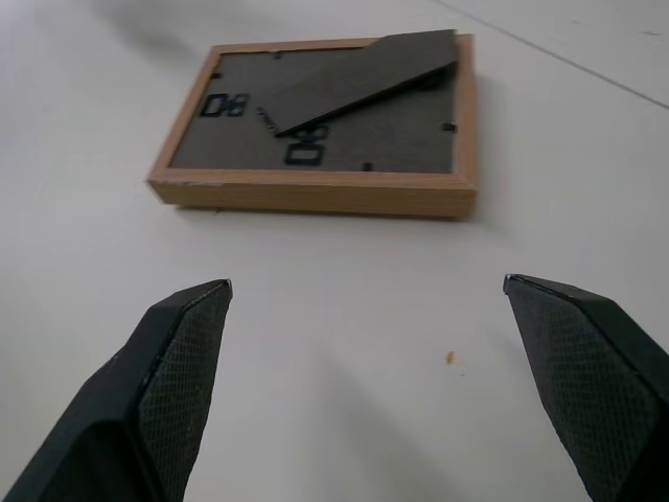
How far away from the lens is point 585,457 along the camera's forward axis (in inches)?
2.78

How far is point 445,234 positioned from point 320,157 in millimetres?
65

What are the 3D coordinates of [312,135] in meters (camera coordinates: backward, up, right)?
(-0.195, 0.055, -0.008)

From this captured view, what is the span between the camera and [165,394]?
6.4 cm

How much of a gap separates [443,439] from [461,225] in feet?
0.282

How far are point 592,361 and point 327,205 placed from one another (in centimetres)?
13.3

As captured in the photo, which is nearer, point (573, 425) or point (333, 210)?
point (573, 425)

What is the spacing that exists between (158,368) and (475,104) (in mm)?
176

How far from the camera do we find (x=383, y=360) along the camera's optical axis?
0.154 m

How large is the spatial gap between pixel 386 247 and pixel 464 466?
3.46 inches

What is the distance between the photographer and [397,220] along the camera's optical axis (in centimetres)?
18.5

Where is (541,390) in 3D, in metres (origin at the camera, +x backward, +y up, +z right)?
(-0.085, -0.029, 0.045)

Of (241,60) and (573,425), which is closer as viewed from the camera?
(573,425)

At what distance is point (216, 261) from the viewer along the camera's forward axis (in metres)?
0.193

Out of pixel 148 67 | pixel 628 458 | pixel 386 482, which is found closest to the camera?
pixel 628 458

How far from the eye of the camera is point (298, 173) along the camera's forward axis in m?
0.184

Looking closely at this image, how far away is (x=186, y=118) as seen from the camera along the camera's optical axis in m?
0.220

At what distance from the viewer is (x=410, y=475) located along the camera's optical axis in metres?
0.134

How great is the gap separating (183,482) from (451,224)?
14.3 cm

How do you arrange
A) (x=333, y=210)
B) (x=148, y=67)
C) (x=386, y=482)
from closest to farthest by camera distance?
(x=386, y=482), (x=333, y=210), (x=148, y=67)

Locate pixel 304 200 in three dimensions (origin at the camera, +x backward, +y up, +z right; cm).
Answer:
(-18.9, 2.3, -1.1)

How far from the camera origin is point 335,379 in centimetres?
15.4

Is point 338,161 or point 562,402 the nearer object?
point 562,402
